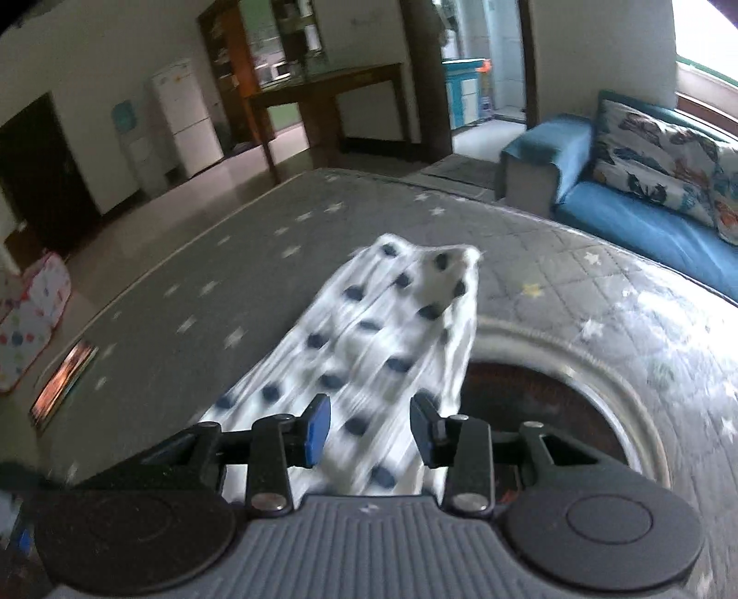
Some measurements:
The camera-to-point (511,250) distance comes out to 38 centimetres.
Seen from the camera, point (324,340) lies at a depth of 30 centimetres.
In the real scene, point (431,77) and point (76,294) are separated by 345 centimetres, point to point.
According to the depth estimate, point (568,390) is 24 centimetres from the camera.
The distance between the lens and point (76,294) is 229 centimetres.
